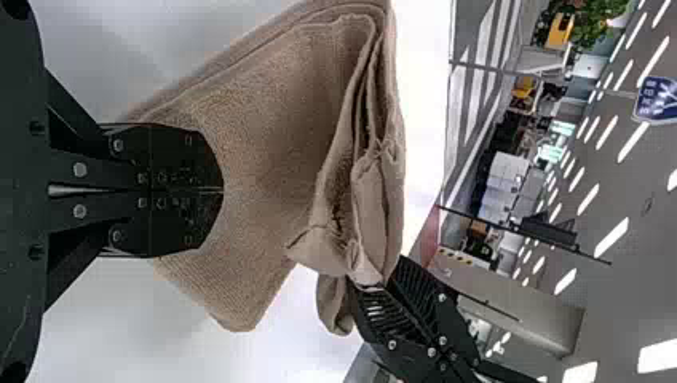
**Is it point column 229, row 102 or point column 513, row 24 that's farther from the camera?**
point column 513, row 24

**Depth order question: does point column 588, row 42 come after point column 120, row 63 going away from the camera?**
yes

**Say how far point column 147, row 134 is from point column 120, row 63. A rough figure will do.**
4 cm

**Please compare point column 326, row 348 and point column 147, row 134 and say which is nearer to the camera.**
point column 147, row 134

**In this picture, how far from the camera is point column 612, row 270? A rough figure will do.**
483 cm

**How far does point column 326, row 348 sit from point column 513, row 24? A rough figure will do.**
639 cm

**Point column 612, row 270 from point column 588, row 42, distance? A rough figure will do.**
598 cm

